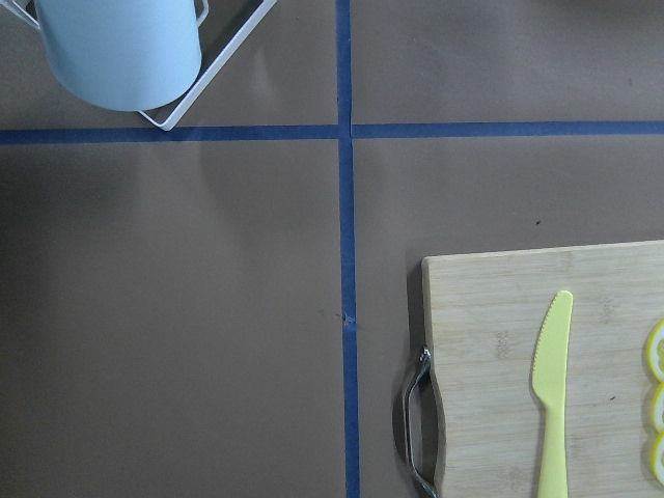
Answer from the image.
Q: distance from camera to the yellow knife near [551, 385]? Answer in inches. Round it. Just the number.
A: 13
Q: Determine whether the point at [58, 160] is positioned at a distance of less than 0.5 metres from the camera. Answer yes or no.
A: yes
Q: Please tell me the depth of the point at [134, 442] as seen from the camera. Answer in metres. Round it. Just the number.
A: 0.33
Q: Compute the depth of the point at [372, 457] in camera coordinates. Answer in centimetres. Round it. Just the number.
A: 34
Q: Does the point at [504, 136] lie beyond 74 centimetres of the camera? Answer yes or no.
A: no
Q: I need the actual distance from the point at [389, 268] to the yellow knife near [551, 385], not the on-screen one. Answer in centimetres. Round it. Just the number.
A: 14
